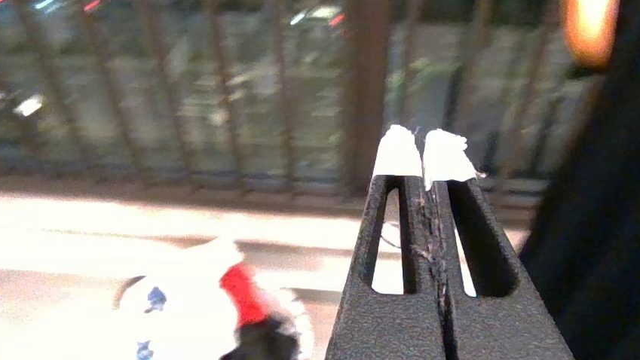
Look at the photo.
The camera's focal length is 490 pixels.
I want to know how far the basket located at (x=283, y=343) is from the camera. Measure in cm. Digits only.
100.1
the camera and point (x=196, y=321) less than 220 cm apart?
Yes.
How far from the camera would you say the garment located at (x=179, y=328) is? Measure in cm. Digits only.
93.2
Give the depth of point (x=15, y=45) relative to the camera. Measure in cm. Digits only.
111.8
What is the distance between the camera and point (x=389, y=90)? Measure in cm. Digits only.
103.4
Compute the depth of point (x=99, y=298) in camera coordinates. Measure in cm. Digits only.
149.0
